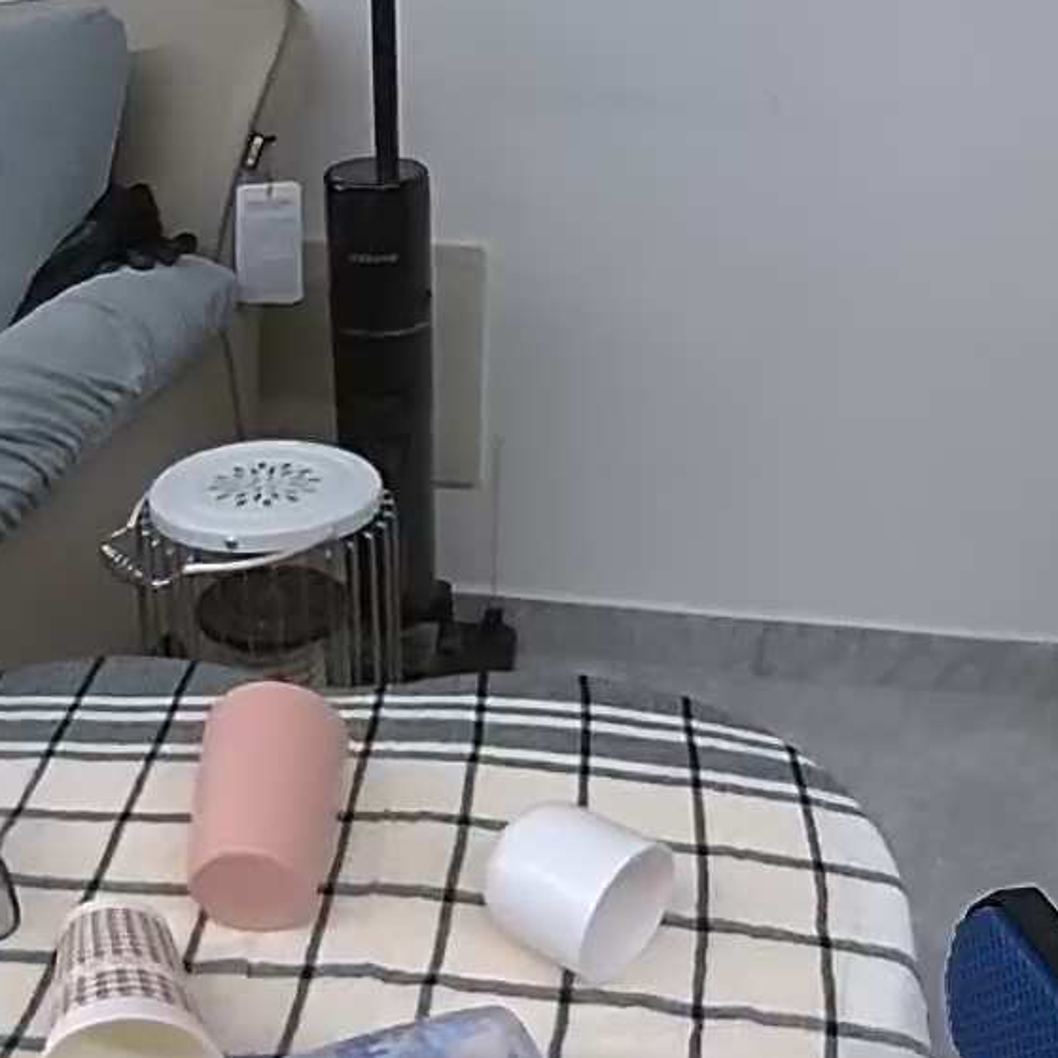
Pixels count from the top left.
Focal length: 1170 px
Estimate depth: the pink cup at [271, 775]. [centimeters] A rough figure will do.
About 54 centimeters.
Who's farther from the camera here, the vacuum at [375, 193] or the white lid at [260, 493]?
It would be the vacuum.
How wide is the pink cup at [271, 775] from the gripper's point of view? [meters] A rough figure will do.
I'd estimate 0.07 meters.
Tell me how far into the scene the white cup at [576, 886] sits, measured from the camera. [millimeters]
Looks like 484 millimeters.
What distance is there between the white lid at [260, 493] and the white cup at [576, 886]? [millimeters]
Best guess: 498 millimeters.
